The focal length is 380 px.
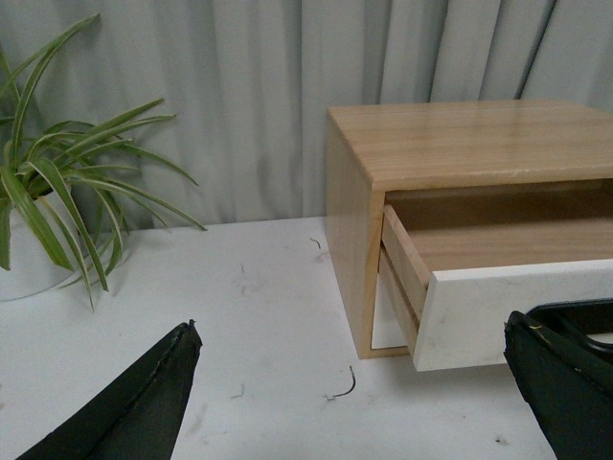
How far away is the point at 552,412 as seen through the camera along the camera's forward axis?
0.275 feet

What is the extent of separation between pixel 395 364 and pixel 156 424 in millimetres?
353

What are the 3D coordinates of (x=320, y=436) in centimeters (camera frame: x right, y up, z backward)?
(1.2, -17.6, -33.2)

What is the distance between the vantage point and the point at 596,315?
0.755 ft

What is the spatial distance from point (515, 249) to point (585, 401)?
1.047 feet

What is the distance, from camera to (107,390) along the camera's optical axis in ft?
0.24

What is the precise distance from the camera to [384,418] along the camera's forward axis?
34.5cm

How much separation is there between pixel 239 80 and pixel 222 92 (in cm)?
2.9

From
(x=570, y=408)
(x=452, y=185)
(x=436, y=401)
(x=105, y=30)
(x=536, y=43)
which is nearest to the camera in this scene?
(x=570, y=408)

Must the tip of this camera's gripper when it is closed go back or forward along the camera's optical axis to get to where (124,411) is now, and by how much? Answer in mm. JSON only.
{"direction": "back", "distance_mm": 34}

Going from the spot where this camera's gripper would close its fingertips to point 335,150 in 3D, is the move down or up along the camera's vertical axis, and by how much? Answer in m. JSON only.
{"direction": "up", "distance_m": 0.122}

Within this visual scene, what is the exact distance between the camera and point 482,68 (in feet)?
1.79

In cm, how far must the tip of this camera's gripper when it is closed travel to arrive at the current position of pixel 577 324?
20.6

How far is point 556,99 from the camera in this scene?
528 millimetres

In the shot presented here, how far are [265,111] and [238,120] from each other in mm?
42

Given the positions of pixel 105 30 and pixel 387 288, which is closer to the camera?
pixel 387 288

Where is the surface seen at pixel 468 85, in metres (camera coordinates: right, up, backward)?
(0.240, 0.221, -0.559)

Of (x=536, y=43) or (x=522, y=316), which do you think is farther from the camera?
(x=536, y=43)

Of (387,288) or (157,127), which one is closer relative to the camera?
(387,288)

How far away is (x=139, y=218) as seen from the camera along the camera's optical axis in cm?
63.0

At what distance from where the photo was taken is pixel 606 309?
228 mm

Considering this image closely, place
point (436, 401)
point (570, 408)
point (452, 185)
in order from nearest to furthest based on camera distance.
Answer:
1. point (570, 408)
2. point (452, 185)
3. point (436, 401)

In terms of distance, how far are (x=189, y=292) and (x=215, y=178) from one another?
0.646 ft

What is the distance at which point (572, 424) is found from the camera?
0.08 m

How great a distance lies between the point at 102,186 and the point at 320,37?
346 mm

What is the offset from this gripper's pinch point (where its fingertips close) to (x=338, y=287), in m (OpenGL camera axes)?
(0.034, -0.047, -0.406)

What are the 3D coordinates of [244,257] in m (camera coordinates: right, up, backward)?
(-0.092, -0.032, -0.572)
